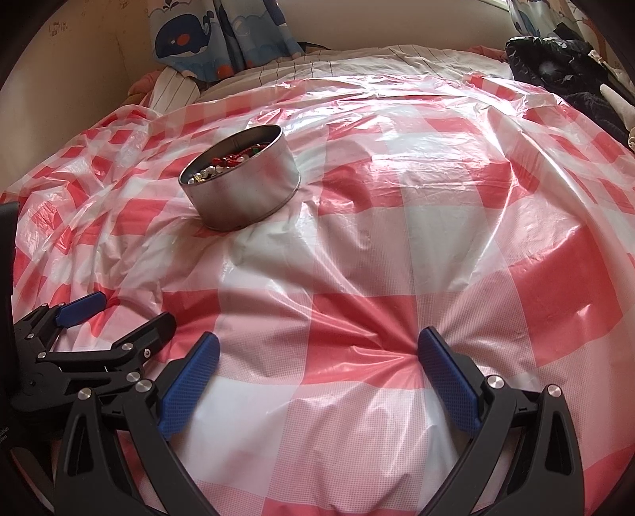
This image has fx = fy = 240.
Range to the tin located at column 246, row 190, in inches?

6.4 in.

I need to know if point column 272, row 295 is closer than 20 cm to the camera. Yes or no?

Yes.

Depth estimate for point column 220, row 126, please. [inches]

12.6 in.

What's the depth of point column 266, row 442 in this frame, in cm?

8.2 cm.

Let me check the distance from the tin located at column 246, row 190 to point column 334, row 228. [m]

0.070 m.

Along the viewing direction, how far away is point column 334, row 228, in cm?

14.6 cm.

